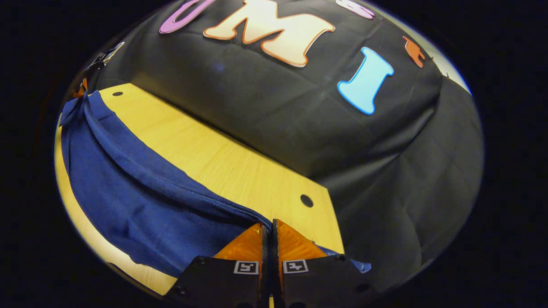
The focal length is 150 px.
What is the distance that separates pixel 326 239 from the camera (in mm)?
320

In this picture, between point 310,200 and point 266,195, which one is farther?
point 310,200

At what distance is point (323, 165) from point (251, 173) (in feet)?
0.980

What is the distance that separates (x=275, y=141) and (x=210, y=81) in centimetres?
31.7

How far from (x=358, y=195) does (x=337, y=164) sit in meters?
0.322

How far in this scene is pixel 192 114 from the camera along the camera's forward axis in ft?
1.393

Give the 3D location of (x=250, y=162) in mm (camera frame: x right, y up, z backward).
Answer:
(-71, -28, -425)

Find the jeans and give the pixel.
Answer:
[131, 204]

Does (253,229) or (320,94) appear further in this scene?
(320,94)

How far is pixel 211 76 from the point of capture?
0.355 meters

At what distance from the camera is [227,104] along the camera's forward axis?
415mm

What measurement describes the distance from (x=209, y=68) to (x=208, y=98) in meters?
0.117

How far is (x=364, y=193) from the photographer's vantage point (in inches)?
25.57

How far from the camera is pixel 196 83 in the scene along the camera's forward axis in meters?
0.364

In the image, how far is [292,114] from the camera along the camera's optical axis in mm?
424

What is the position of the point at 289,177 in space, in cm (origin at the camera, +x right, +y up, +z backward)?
(5.6, -9.3, -49.3)

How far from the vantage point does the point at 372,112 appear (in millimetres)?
403
